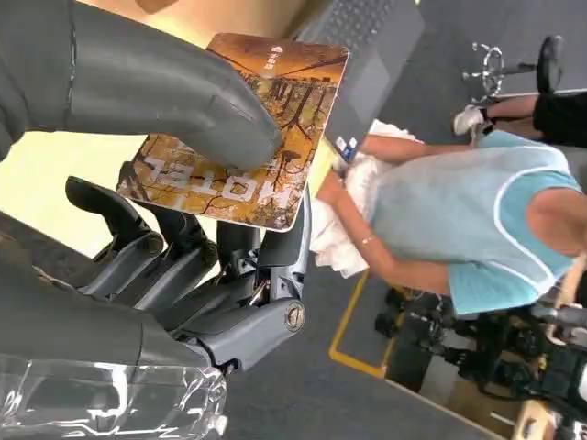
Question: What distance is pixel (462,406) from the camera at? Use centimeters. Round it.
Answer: The depth is 231 cm.

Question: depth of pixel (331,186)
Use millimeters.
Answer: Its depth is about 986 mm.

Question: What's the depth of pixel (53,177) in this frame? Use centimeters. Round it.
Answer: Around 41 cm.

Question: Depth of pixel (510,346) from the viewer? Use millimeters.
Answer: 1958 mm from the camera.

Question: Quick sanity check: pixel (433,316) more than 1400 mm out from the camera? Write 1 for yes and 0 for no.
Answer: 1

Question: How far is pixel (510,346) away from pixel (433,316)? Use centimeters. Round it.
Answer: About 47 cm.

